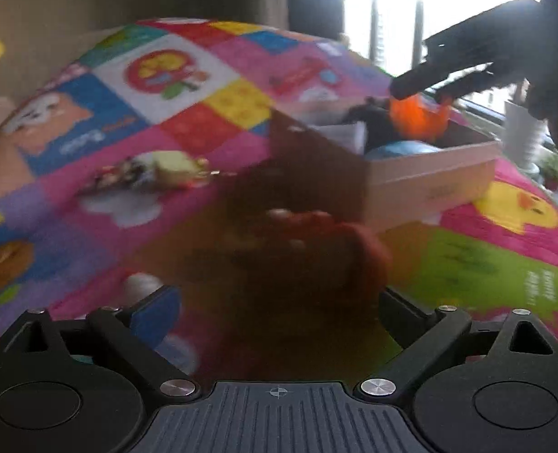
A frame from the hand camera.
What distance separates point (188, 187) from the camera? Reply in plain English.
=> Approximately 35.4 cm.
How far from point (126, 227) is the patchwork play mat at (185, 98)? Reply in plain English. Answer null if you can't see it.
=> Somewhere around 29.5 cm.
How far is the open box at (427, 175) from where the picture was taken? Reply in plain English. Answer null if you can't see it.
=> Maybe 27.4 cm.
